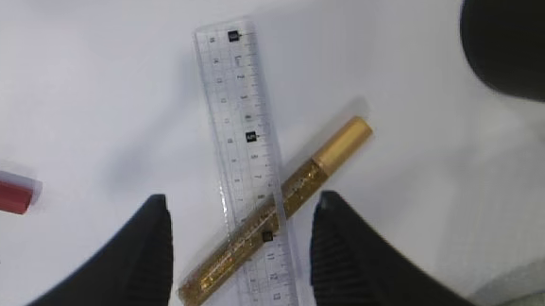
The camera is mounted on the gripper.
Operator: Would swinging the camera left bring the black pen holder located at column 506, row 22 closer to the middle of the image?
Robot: no
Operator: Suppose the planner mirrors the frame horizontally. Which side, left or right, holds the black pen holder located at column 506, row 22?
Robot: left
